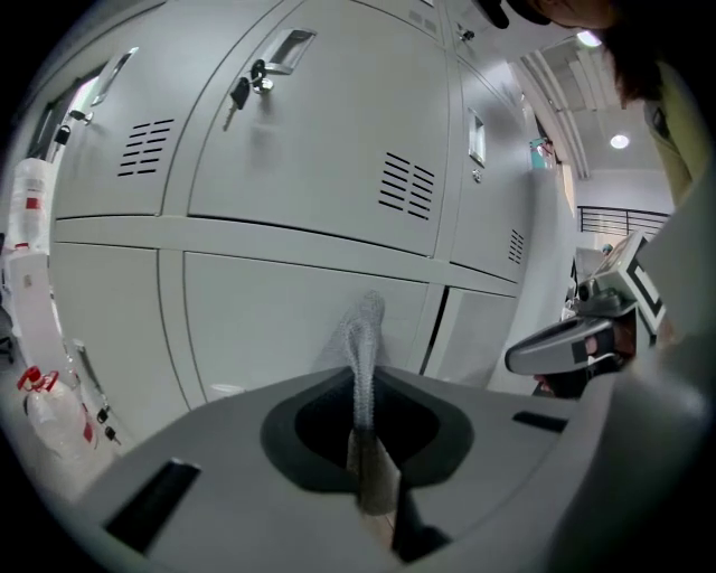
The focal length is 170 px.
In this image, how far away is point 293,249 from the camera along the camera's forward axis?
5.52 inches

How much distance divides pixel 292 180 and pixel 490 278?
321mm

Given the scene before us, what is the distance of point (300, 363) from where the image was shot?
16.5 centimetres

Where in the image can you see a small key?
[242,90]

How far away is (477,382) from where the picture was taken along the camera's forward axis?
1.020 ft

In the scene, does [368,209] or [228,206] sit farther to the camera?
[368,209]

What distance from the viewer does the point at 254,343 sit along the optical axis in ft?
0.474

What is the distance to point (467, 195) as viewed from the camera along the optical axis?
0.643 ft

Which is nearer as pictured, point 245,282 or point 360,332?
point 360,332

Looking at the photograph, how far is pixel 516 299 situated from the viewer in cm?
31.0

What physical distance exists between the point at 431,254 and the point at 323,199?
0.445 feet

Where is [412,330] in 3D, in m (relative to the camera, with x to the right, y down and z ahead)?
(0.068, 0.056, 0.208)

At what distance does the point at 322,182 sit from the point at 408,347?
215 millimetres

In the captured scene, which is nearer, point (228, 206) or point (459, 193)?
point (228, 206)

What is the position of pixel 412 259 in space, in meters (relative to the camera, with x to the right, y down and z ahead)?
(0.060, -0.031, 0.184)

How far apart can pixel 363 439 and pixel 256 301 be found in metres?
0.137

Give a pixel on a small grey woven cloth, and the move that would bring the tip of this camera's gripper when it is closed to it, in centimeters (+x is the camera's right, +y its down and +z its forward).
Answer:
[364, 335], offset (-0.5, -2.4, -0.9)

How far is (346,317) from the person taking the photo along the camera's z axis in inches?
6.73

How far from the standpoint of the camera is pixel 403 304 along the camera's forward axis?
0.193 meters

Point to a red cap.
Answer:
(33, 374)
